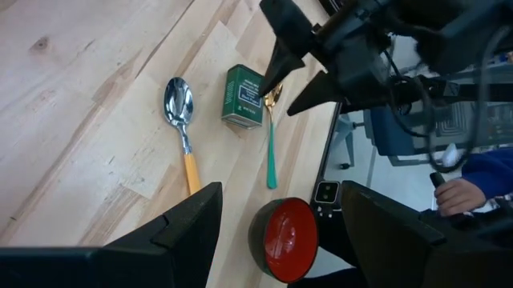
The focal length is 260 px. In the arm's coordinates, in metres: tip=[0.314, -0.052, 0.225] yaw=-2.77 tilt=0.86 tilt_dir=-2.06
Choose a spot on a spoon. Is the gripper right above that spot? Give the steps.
Spoon: pixel (179, 106)
Where the gripper would land: (125, 191)
Gap right in the picture ≈ 0.049 m
Gap up in the picture ≈ 0.103 m
Picture right, in the arm's axes = (cos(yaw), sin(yaw)) = (cos(-2.77), sin(-2.77)) = (-0.932, -0.363)
Picture up, in the arm's axes = (-sin(yaw), cos(yaw)) = (0.363, -0.932)
Move = gap right × picture right + gap up × picture up = 0.049 × (-0.932, -0.363) + 0.103 × (0.363, -0.932) = (-0.008, -0.114) m
Target = tip + move = (0.314, -0.052) + (-0.008, -0.114) = (0.306, -0.166) m
Length of the move = √((-0.008)² + (-0.114)²) = 0.114 m
Lined up (within 0.02 m)? 0.114 ≥ 0.02, so no
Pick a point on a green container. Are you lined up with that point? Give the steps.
Green container: pixel (243, 107)
Where the gripper would land: (125, 191)
Gap right in the picture ≈ 0.140 m
Gap up in the picture ≈ 0.118 m
Picture right, in the arm's axes = (cos(yaw), sin(yaw)) = (cos(-2.77), sin(-2.77)) = (-0.932, -0.363)
Picture up, in the arm's axes = (-sin(yaw), cos(yaw)) = (0.363, -0.932)
Move = gap right × picture right + gap up × picture up = 0.140 × (-0.932, -0.363) + 0.118 × (0.363, -0.932) = (-0.088, -0.161) m
Target = tip + move = (0.314, -0.052) + (-0.088, -0.161) = (0.226, -0.213) m
Length of the move = √((-0.088)² + (-0.161)²) = 0.183 m
Lined up (within 0.02 m)? 0.183 ≥ 0.02, so no
